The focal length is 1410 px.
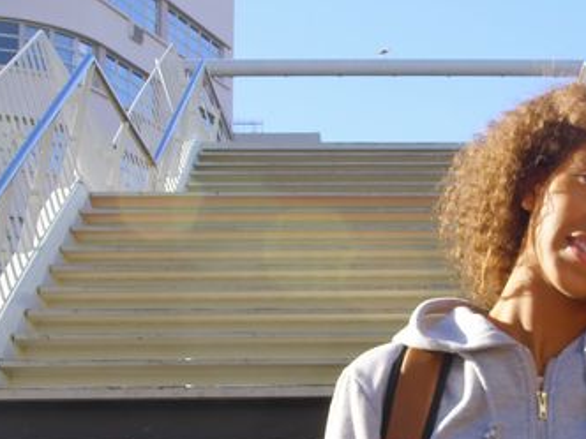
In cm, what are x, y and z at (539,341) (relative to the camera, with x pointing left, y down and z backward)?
(-27, 14, -155)

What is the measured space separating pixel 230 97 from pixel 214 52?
1625 centimetres

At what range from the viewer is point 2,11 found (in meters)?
37.3

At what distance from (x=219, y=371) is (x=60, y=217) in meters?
1.94

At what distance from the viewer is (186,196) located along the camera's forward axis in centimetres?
800

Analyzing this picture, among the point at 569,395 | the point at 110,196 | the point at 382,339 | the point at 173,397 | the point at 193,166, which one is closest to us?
the point at 569,395

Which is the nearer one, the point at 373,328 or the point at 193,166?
the point at 373,328

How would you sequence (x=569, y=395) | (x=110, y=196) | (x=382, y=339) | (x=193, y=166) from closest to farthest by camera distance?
(x=569, y=395), (x=382, y=339), (x=110, y=196), (x=193, y=166)

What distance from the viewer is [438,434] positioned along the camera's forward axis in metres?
1.45

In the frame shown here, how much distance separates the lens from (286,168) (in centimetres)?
1065

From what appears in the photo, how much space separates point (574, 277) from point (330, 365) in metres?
3.94

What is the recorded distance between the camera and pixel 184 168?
434 inches

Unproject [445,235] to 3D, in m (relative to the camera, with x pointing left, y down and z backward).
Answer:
(-0.22, 0.02, -2.00)

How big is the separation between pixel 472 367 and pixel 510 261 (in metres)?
0.28

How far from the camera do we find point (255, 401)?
3811mm

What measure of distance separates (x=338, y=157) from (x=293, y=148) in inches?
35.9

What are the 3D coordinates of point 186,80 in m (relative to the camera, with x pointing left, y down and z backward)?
(0.95, -1.26, -13.19)

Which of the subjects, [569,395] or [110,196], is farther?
[110,196]

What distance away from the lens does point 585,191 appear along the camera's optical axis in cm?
157

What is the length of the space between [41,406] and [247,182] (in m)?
6.74

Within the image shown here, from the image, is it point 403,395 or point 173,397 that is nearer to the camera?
point 403,395

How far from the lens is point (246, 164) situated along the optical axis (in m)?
11.2

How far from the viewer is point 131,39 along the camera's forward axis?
40598 mm
